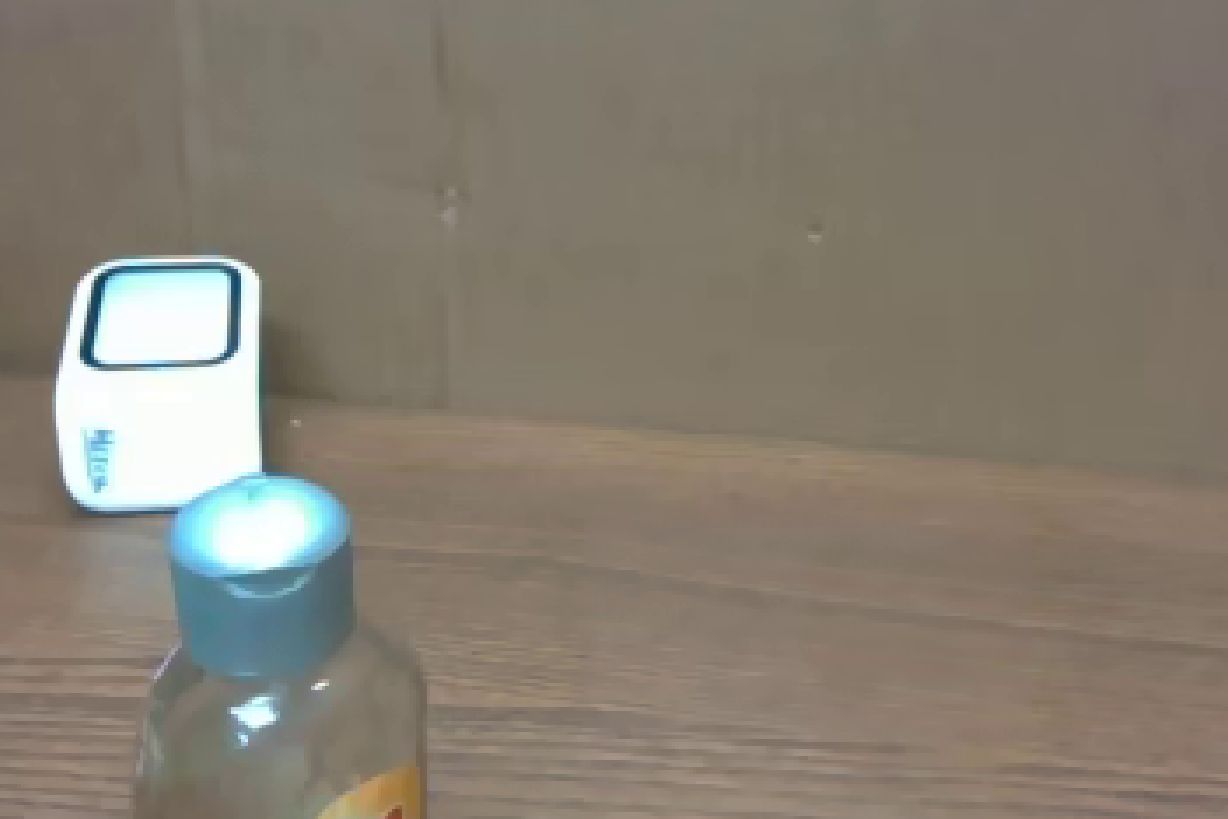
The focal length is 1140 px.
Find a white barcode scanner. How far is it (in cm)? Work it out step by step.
Pixel: (159, 344)
Edges: (56, 386), (255, 381)
Span in the image = sqrt((255 - 56)**2 + (386 - 381)**2) = 199 px
Physical span ~ 8.8 cm
Distance from the camera = focal length * physical span / span in the image = 1140 * 8.8 / 199 = 50.4 cm
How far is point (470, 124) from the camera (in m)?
0.586
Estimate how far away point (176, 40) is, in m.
0.594
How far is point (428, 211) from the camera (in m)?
0.610
